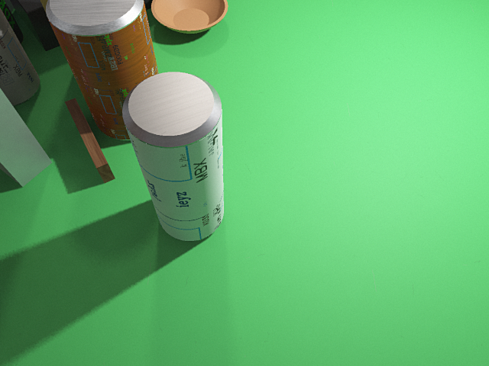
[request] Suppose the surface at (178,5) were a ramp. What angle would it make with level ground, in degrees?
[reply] 39°.
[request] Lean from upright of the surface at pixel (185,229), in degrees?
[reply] 0°.
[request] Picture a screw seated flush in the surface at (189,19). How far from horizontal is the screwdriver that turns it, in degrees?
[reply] 90°.
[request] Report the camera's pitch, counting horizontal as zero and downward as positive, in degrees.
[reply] 59°.
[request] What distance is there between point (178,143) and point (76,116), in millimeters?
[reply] 185 mm.
